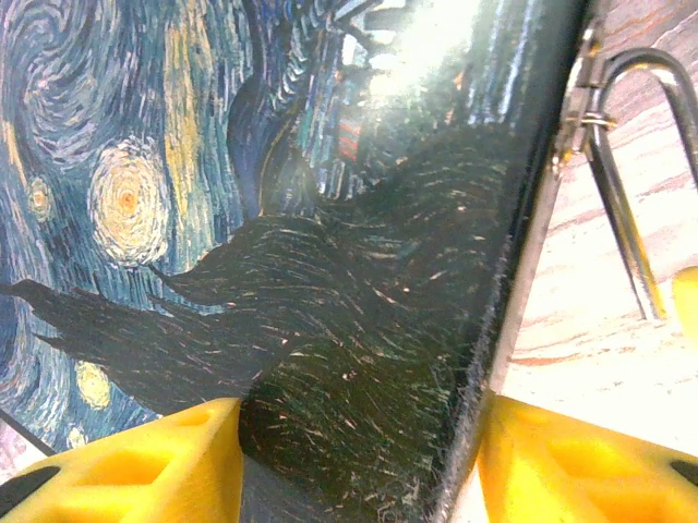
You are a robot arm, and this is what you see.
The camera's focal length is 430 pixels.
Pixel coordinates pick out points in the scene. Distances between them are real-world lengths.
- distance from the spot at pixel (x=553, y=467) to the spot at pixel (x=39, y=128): 5 inches.
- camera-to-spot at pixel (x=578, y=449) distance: 3 inches.
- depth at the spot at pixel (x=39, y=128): 4 inches.
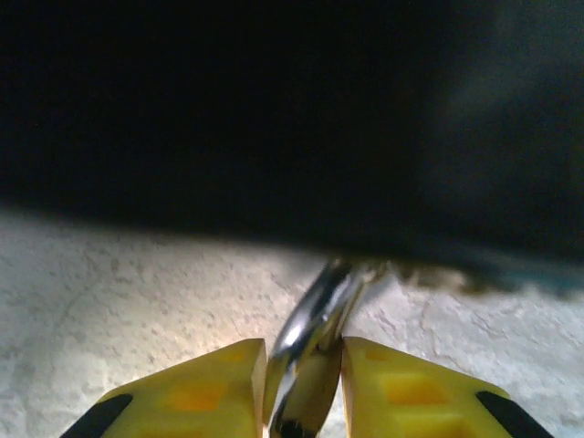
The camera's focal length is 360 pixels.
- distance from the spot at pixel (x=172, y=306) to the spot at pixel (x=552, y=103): 6 inches.
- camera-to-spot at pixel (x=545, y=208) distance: 6 inches.
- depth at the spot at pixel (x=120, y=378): 4 inches.
